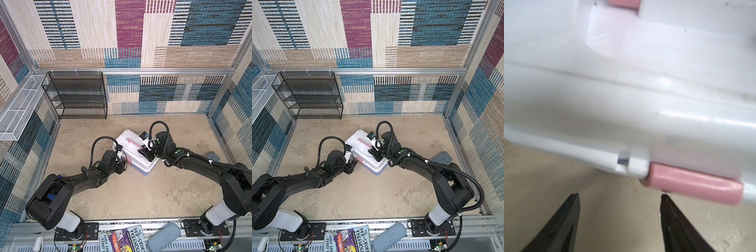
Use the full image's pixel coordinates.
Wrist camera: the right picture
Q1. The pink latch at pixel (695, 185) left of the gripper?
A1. No

